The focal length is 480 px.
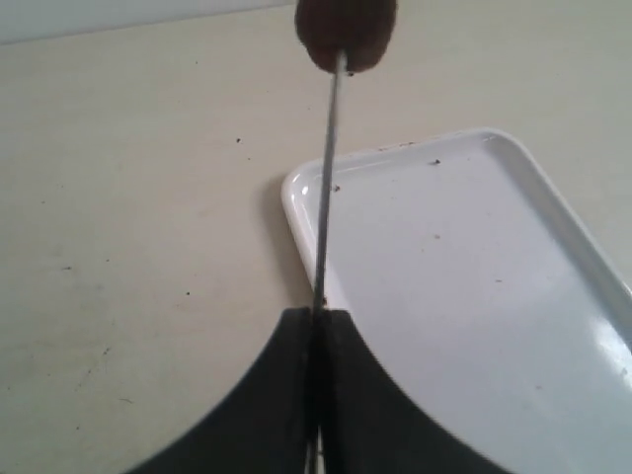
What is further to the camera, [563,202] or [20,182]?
[563,202]

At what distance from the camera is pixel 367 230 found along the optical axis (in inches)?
12.92

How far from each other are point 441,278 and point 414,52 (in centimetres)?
23.5

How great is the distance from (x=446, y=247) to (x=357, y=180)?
7.9 centimetres

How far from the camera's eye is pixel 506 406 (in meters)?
0.270

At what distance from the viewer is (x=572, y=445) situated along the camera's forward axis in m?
0.262

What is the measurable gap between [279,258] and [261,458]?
25.2cm

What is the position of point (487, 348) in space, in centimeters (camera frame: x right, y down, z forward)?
(10.2, 7.9, 28.9)

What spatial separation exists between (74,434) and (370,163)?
9.74 inches

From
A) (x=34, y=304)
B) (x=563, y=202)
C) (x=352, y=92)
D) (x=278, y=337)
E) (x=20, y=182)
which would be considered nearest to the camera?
(x=278, y=337)

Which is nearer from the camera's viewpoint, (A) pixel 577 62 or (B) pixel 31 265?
(B) pixel 31 265

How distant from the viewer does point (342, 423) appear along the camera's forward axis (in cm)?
7.0

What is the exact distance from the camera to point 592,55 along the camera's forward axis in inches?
18.63

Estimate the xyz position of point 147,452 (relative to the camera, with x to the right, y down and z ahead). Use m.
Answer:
(-0.082, 0.117, 0.241)

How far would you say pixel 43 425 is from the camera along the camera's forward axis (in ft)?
0.800

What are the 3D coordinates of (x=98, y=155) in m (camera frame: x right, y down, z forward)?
(-0.152, -0.042, 0.345)

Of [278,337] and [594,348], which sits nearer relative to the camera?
[278,337]

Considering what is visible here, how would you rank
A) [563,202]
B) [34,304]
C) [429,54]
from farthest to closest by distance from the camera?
[429,54], [563,202], [34,304]

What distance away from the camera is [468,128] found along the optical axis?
39.9cm

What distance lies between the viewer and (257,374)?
0.278 ft

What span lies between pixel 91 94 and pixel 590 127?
15.96 inches

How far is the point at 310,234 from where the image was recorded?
0.318 meters

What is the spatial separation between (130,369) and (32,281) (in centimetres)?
8.2
